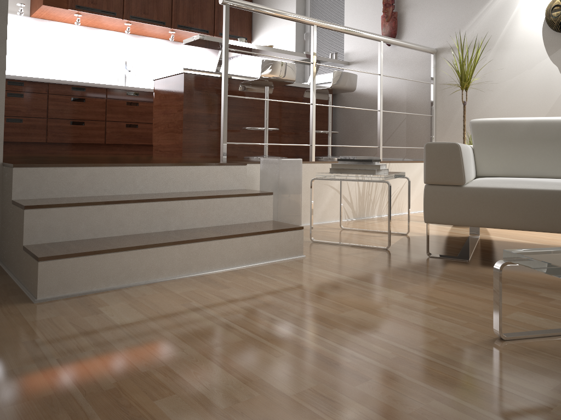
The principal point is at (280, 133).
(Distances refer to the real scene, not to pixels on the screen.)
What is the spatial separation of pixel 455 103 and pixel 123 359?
375 centimetres

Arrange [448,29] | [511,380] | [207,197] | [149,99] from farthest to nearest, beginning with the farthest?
[149,99] → [448,29] → [207,197] → [511,380]

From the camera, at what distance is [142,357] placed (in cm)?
120

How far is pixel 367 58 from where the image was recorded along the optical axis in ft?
16.8

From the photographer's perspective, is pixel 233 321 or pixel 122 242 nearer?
pixel 233 321

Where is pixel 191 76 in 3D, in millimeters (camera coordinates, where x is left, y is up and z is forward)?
(794, 505, 4281)

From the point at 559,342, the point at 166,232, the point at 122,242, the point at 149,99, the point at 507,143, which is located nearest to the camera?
the point at 559,342

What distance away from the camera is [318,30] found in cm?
594

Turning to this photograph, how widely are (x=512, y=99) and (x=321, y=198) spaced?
1.79 m

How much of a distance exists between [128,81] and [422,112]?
3.64 metres

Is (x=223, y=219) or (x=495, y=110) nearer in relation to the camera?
(x=223, y=219)

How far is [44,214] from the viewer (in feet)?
6.14

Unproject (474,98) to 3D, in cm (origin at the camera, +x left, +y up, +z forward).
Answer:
(-168, 30, 415)

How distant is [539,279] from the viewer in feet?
6.61

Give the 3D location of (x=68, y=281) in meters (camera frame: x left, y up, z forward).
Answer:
(0.75, -0.52, 1.69)

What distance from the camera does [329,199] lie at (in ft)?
11.6

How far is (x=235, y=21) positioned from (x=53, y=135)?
9.22 ft

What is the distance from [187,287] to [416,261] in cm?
113

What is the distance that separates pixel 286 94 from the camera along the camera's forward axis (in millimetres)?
4963

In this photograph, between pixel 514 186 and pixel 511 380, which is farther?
pixel 514 186

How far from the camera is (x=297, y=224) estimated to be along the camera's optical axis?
292 centimetres

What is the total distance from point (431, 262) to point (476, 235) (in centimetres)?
89

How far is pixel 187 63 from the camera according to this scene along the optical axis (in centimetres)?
684
